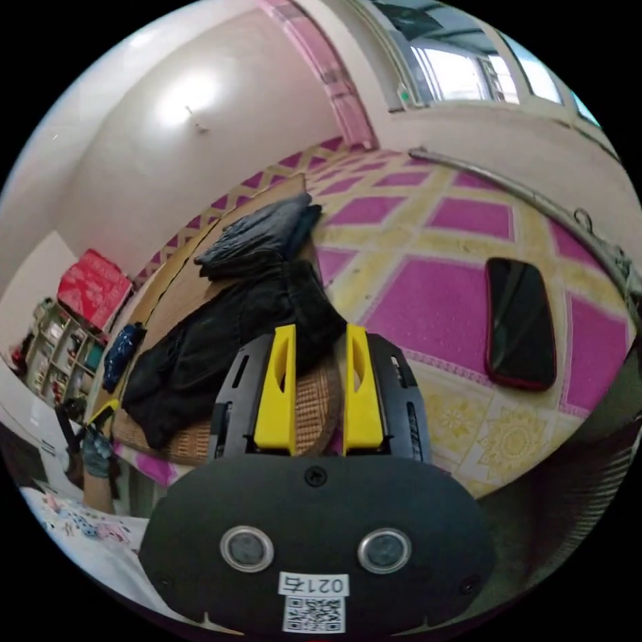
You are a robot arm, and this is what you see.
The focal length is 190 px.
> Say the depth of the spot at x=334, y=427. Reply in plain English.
The range from the camera to the spot at x=334, y=427 is 7.5 inches.
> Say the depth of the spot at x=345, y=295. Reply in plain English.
The range from the camera to the spot at x=345, y=295 is 12.4 inches.
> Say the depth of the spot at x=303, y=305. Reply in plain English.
The range from the camera to the spot at x=303, y=305 is 11.1 inches.
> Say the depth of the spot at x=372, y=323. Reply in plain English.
The range from the camera to the spot at x=372, y=323 is 10.3 inches.
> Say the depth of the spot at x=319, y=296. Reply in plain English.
The range from the camera to the spot at x=319, y=296 is 11.0 inches.
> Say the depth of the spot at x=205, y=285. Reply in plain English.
The range from the camera to the spot at x=205, y=285 is 24.5 inches.
